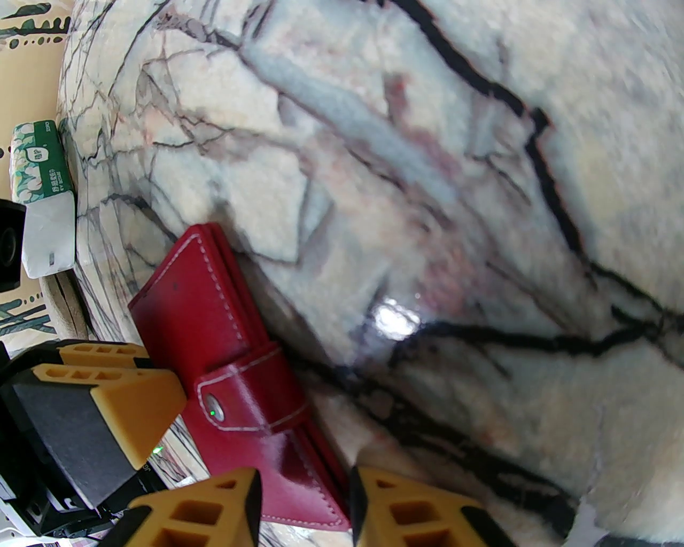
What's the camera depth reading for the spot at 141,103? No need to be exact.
13 cm
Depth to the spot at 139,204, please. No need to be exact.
14 cm
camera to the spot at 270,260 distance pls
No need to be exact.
9 cm
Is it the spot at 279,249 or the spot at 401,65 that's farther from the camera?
the spot at 279,249
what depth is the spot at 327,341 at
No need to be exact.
9 cm
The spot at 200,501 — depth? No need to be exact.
7 cm
